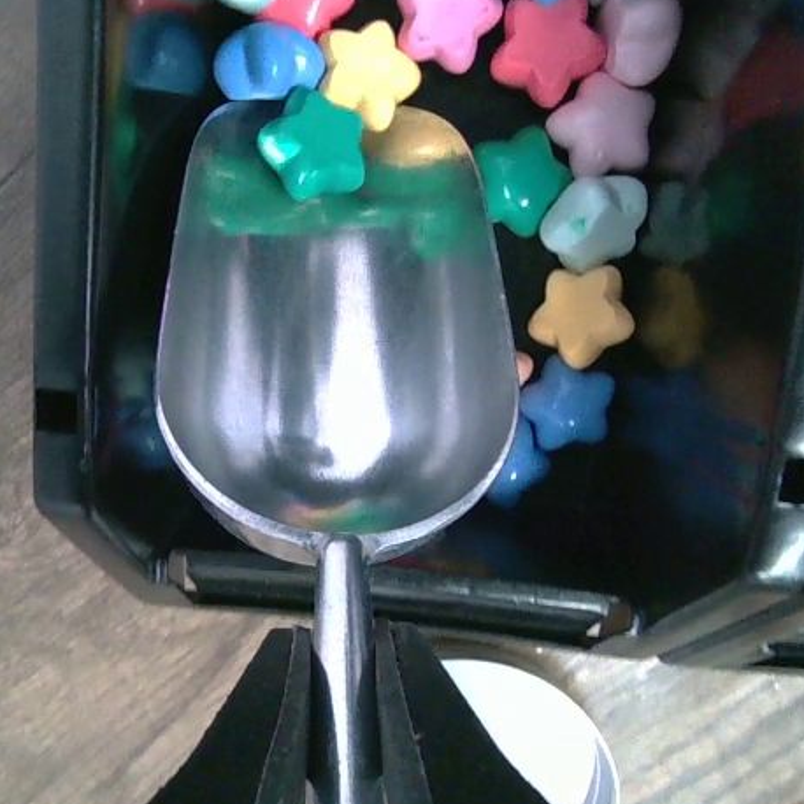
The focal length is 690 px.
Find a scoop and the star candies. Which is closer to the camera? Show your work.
Scoop: at (334, 339), depth ~ 11.5 cm
Star candies: at (583, 313), depth ~ 15.7 cm
Compare the depths: 11.5 < 15.7
Closer to the camera: scoop
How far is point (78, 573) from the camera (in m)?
0.20
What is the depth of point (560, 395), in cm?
16.2
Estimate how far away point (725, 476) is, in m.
0.11
